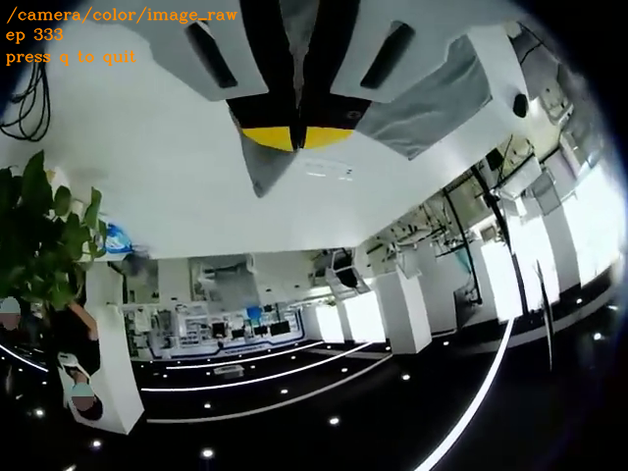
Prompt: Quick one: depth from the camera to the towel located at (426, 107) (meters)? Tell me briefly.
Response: It's 0.32 meters away.

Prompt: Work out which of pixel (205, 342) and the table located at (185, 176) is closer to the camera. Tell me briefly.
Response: The nearer one is the table located at (185, 176).

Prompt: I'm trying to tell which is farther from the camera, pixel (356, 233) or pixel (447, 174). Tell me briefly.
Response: Pixel (356, 233) is more distant.

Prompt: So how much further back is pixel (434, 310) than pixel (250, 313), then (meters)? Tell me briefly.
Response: Close to 1.04 meters.

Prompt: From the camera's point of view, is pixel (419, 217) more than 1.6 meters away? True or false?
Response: true

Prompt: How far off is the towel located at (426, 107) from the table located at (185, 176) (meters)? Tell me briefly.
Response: About 0.56 meters, straight-line.

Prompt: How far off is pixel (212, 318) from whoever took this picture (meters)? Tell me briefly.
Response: 2.75 meters from the camera.

